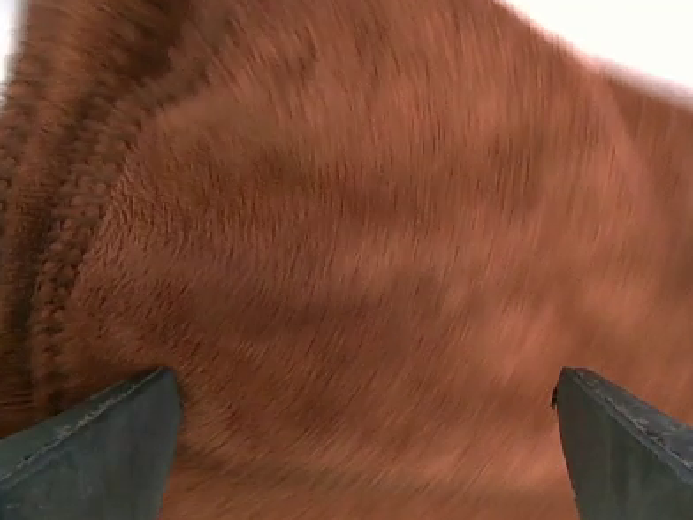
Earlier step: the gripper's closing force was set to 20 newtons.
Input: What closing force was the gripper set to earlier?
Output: The gripper's closing force was set to 20 newtons.
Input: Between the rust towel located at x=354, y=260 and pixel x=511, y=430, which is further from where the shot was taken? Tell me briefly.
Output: I'd go with pixel x=511, y=430.
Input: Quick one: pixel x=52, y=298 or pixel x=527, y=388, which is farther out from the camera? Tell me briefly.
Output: Pixel x=527, y=388 lies farther out.
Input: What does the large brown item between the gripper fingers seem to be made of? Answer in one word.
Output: Fabric
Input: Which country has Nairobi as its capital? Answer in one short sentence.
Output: Nairobi is the capital of Kenya.
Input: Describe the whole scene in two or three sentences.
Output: A soft, reddish-brown piece of cloth fills most of the view, with a thick ridged seam or edge along its left side. Two dark gripper fingers reach in from the lower corners. A bright white background shows at the top, and parts of the image are blurry.
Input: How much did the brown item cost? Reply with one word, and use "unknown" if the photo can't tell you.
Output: Unknown
